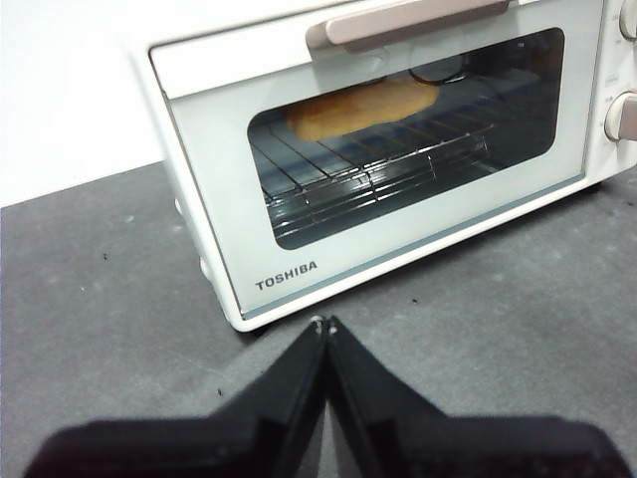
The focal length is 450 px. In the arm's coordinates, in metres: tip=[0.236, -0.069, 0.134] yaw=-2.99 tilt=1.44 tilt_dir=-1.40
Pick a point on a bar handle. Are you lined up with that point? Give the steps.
Bar handle: pixel (413, 20)
Going straight down, the gripper lands: below the picture
Gap right in the picture ~ 0.054 m
Gap up in the picture ~ 0.142 m
Picture right, in the arm's axes = (cos(yaw), sin(yaw)) = (cos(-2.99), sin(-2.99)) = (-0.989, -0.151)
Picture up, in the arm's axes = (-sin(yaw), cos(yaw)) = (0.151, -0.989)
Move = gap right * picture right + gap up * picture up = 0.054 * (-0.989, -0.151) + 0.142 * (0.151, -0.989) = (-0.032, -0.149) m
Goal = tip + move = (0.236, -0.069) + (-0.032, -0.149) = (0.204, -0.218) m
Distance to move = sqrt((-0.032)**2 + (-0.149)**2) = 0.152 m
Lined up (within 0.02 m)? 0.152 >= 0.02, so no
